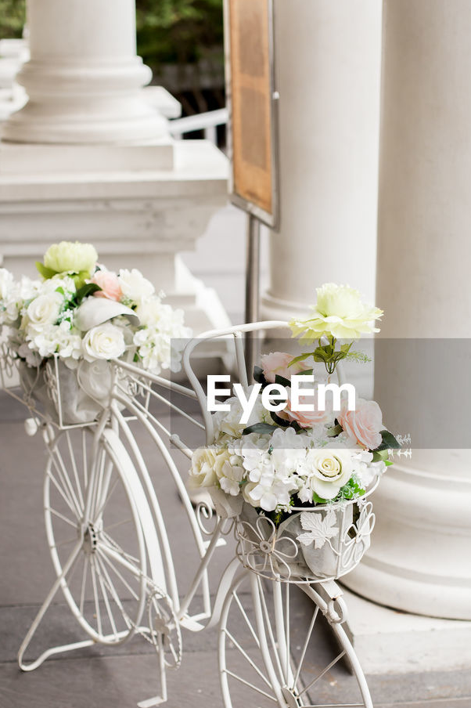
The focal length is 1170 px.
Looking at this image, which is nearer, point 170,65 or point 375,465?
point 375,465

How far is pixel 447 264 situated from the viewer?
3484 mm

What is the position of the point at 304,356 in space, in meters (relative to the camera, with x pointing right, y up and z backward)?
(0.15, -0.01, -2.55)

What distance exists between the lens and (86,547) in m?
3.64

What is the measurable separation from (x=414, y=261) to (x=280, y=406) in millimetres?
1217

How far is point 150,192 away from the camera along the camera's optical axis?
255 inches

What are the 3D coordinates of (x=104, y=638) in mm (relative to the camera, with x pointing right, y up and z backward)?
(-417, -905, -3709)

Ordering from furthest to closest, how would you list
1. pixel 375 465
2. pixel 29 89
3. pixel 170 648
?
pixel 29 89
pixel 170 648
pixel 375 465

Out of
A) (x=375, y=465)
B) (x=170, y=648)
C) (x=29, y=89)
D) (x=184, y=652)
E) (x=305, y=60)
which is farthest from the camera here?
(x=29, y=89)

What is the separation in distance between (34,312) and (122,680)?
1221 mm

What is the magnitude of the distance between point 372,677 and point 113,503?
1.77m

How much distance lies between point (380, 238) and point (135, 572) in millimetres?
1319

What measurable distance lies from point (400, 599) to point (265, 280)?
638 centimetres

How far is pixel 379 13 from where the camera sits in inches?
224

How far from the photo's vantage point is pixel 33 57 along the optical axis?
6908mm

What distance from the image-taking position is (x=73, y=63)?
22.2 ft

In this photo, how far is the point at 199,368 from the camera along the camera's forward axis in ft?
22.6

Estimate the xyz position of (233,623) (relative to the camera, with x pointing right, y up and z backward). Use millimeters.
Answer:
(-7, -923, -3981)

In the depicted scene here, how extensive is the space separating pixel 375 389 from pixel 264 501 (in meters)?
1.49

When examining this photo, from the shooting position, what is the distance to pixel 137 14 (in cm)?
1927

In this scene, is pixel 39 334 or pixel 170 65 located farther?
pixel 170 65

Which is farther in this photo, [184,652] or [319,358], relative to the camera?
[184,652]

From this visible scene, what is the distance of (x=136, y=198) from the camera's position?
21.4 feet
